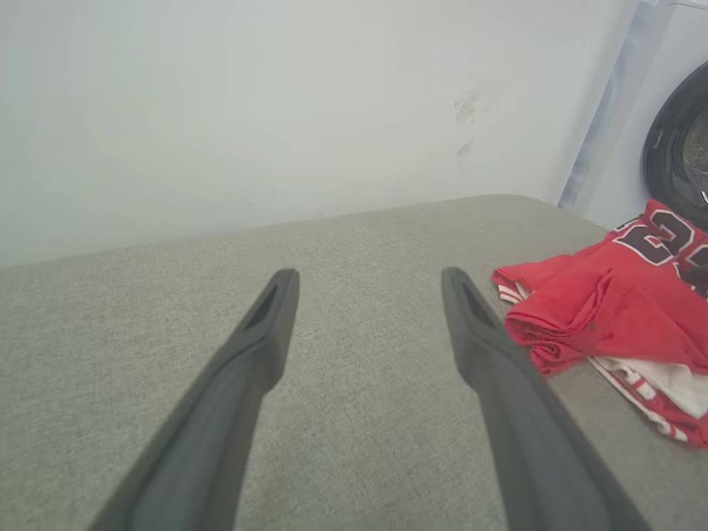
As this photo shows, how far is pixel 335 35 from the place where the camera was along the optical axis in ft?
1.771

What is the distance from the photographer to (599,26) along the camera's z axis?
33.77 inches

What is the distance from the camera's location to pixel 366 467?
189 mm

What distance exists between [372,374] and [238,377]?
0.175 metres

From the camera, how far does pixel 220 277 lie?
322 millimetres

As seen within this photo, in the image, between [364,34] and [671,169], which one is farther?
[671,169]

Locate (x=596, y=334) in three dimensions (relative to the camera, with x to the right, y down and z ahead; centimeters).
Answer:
(18.1, 5.2, 25.7)

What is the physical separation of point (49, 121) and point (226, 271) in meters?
0.306

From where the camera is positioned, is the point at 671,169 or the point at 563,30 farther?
the point at 671,169

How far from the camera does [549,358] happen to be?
0.256 meters

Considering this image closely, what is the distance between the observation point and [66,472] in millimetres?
177

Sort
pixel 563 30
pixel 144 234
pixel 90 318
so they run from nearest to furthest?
1. pixel 90 318
2. pixel 144 234
3. pixel 563 30

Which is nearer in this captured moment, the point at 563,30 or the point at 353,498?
the point at 353,498

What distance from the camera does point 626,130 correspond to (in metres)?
1.003

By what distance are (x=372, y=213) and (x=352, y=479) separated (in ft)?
1.117

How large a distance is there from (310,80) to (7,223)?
0.433m

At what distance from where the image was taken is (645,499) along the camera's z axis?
7.27 inches

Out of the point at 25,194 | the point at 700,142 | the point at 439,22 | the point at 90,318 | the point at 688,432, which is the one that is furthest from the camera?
the point at 700,142

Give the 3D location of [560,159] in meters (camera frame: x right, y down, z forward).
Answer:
(0.643, -0.332, 1.072)

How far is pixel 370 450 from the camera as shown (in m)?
0.196

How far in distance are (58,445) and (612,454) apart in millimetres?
302

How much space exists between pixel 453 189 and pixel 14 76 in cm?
76.8

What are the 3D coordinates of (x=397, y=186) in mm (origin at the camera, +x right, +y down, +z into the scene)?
(93, -168, 761)
